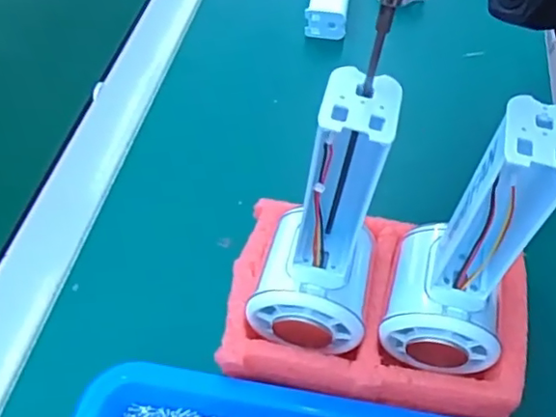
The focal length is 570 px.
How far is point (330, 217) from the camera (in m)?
0.213
